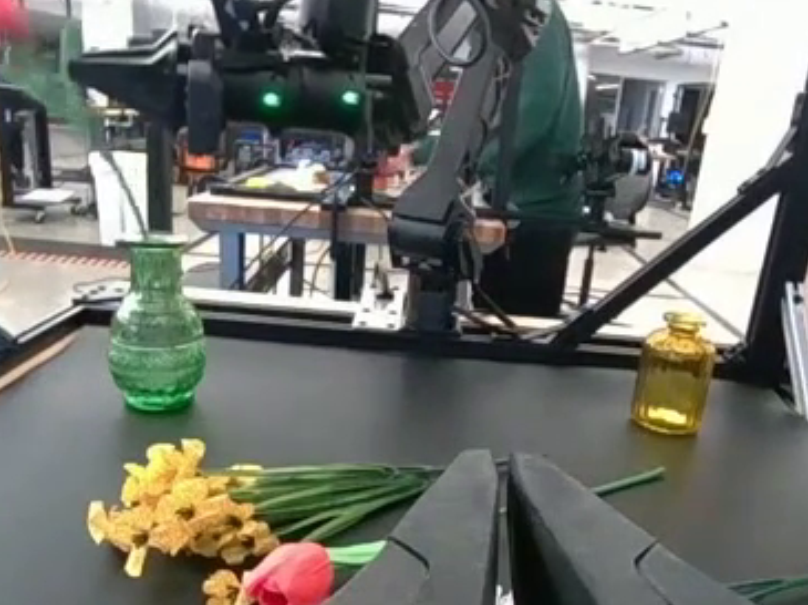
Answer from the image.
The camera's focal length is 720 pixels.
The red bud near (291, 579) sits on which side of the fingers, left or right?
A) left B) right

A) left

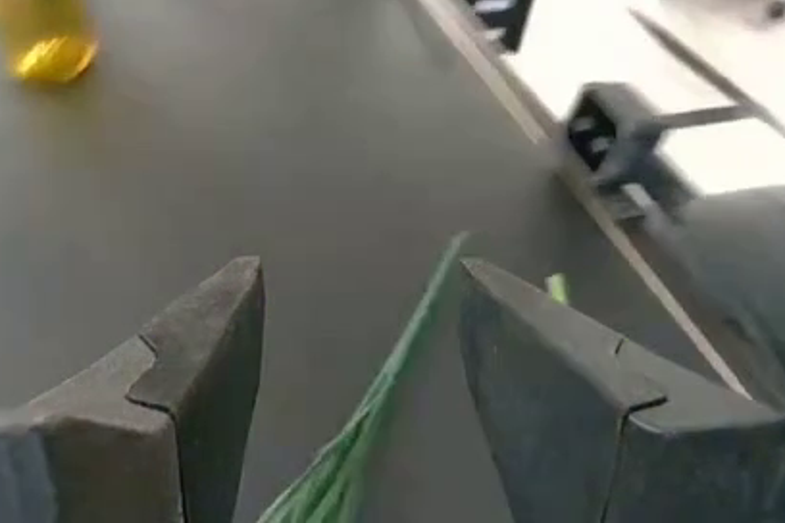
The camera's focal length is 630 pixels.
The green stem near (393, 370) sits on which side of the fingers, left or right?
A) right B) left

A) right

